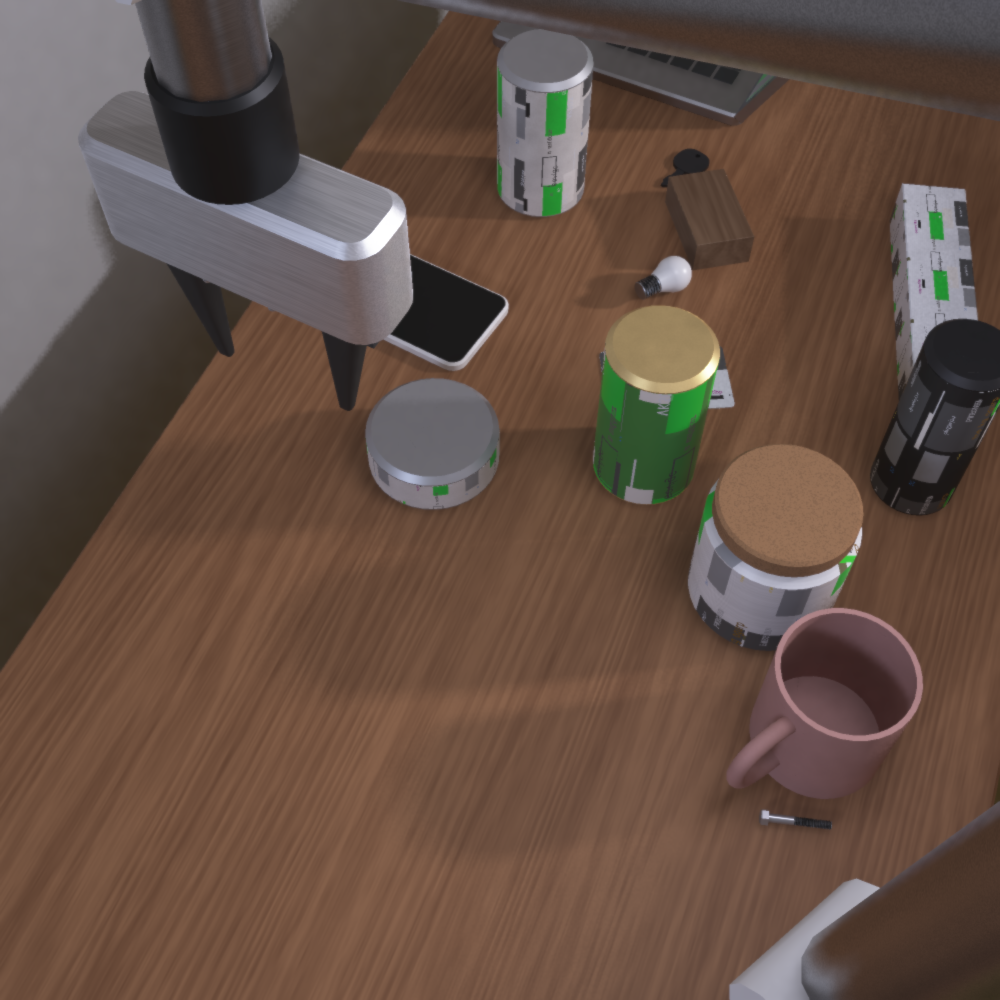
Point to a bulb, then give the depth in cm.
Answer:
[665, 278], 90.4 cm

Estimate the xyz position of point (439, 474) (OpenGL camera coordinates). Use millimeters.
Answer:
(-37, 16, -792)

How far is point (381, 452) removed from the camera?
0.801 metres

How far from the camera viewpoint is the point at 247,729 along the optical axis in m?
0.736

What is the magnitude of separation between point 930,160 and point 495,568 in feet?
1.639

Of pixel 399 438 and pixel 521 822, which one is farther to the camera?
pixel 399 438

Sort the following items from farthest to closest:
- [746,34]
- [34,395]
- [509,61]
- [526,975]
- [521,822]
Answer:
[34,395], [509,61], [521,822], [526,975], [746,34]

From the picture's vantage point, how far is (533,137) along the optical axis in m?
0.897

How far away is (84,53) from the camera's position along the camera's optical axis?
0.906 meters

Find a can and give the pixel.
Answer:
[433, 443]

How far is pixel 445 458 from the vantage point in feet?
2.620

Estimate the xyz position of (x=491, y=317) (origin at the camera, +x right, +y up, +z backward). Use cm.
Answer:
(-0.6, 12.8, -89.8)

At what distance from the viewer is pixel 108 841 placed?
700 mm

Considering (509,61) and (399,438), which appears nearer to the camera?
(399,438)

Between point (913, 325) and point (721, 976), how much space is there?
1.448ft

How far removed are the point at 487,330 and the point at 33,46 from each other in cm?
35.4

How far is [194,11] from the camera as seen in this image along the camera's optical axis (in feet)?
1.398

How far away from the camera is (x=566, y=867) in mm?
692

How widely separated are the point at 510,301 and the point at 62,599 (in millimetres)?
366
